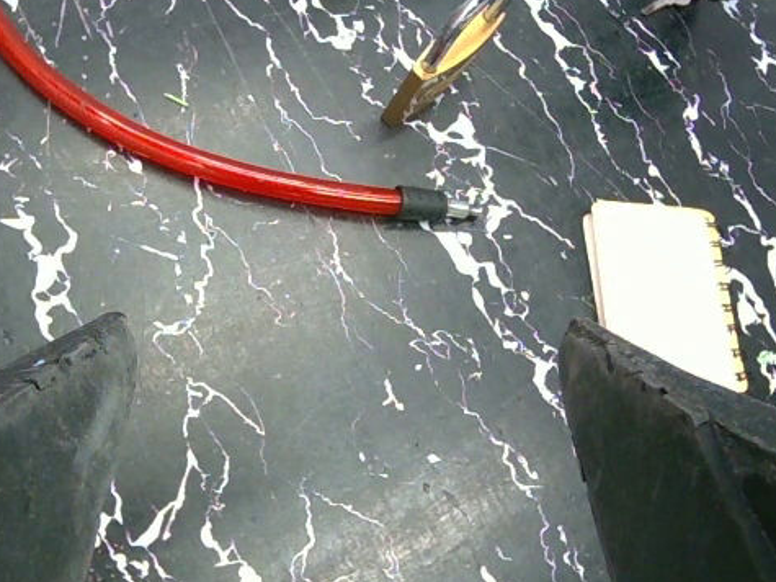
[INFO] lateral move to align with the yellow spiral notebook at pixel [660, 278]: 0.17 m to the right
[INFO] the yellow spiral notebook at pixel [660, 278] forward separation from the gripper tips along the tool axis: 0.15 m
